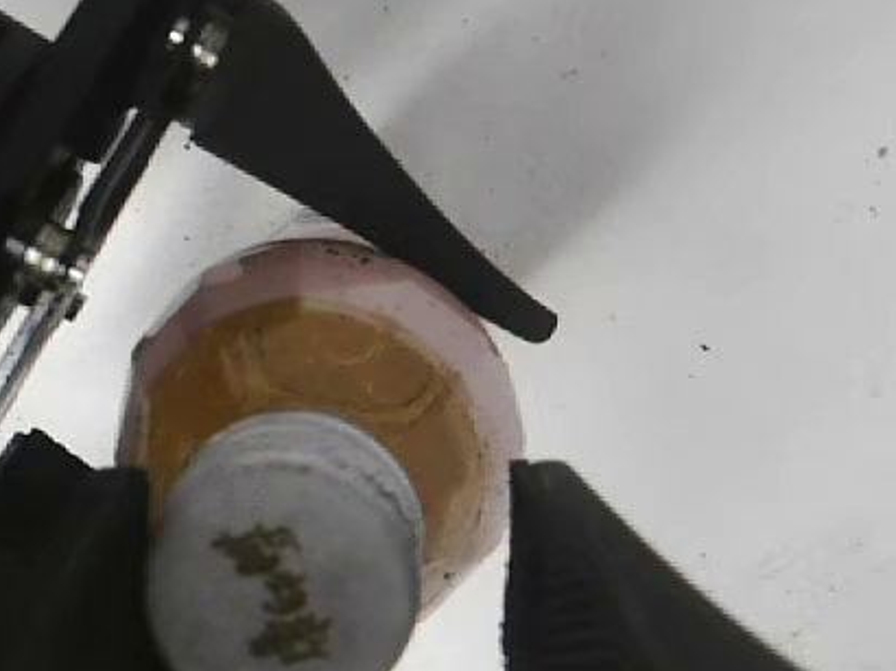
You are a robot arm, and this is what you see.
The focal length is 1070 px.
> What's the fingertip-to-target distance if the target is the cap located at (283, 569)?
1.4 centimetres
